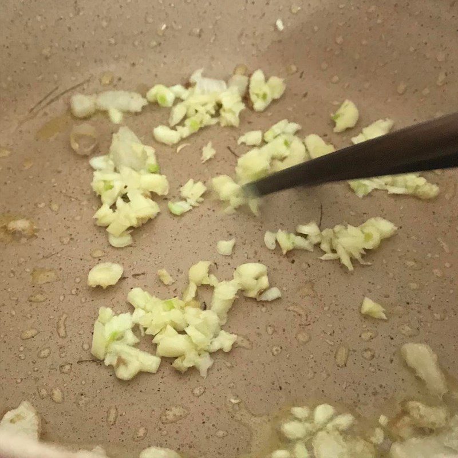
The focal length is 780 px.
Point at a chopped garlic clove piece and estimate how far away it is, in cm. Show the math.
Pixel: (425, 366)
Endpoints: (408, 343), (445, 393)
Size in pixels = √((445 - 408)² + (393 - 343)²) = 62 px
Physical size ≈ 1.5 cm
Depth = focal length × physical size / size in pixels = 780 × 1.5 / 62 = 18.9 cm
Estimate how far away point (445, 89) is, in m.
0.224
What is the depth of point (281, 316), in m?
0.198
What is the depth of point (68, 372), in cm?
18.9
